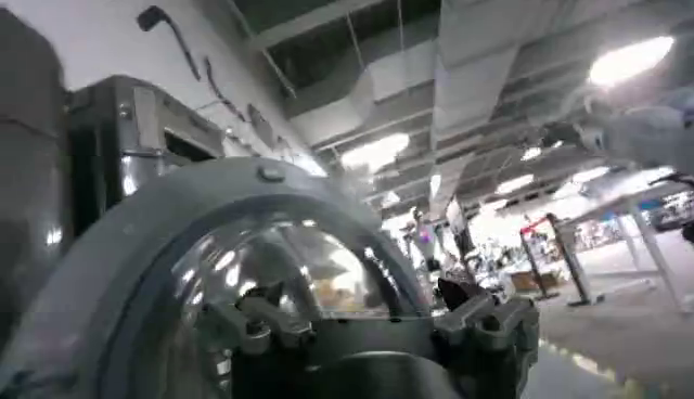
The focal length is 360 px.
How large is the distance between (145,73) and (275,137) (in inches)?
94.63

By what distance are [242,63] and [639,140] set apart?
156.34 inches

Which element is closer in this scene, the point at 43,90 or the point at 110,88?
the point at 43,90

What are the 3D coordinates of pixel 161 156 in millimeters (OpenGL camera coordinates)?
(-277, 70, -528)

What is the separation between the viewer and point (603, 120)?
0.673 meters

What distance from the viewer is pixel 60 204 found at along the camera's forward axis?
357 millimetres

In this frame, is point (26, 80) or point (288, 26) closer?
point (26, 80)

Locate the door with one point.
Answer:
(217, 282)

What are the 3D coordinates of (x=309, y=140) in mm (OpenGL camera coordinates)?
(-661, 1096, -6174)

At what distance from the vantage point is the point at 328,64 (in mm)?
5308

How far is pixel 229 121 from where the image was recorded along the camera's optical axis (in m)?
3.078

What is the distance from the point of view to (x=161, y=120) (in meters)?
0.558

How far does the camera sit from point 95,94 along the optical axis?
1.681 feet

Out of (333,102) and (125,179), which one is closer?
(125,179)

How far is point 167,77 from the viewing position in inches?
89.63

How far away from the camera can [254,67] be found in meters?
4.310

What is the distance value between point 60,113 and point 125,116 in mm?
114

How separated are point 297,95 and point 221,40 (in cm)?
193.8
